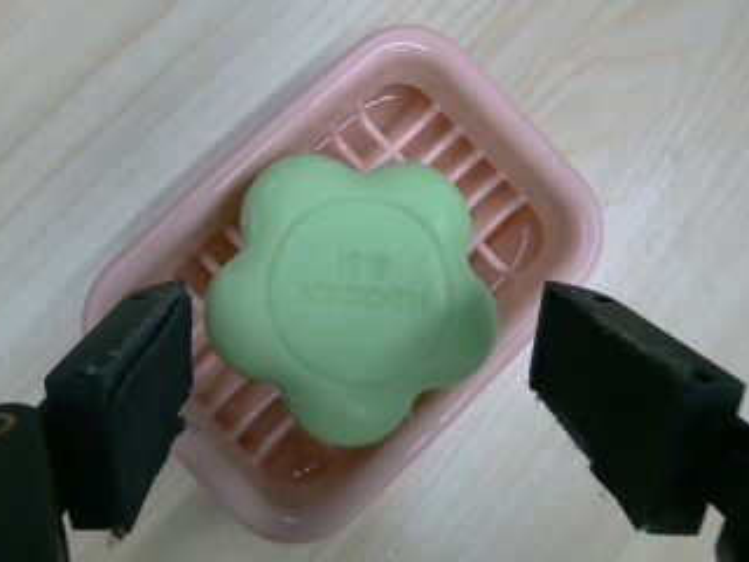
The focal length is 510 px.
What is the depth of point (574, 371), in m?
0.09
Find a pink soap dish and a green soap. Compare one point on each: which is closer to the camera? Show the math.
Pink soap dish: at (403, 104), depth ≈ 15.1 cm
Green soap: at (349, 312), depth ≈ 10.4 cm
Depths: 10.4 < 15.1
Closer to the camera: green soap
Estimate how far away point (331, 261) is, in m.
0.10
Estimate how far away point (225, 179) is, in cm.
12.6
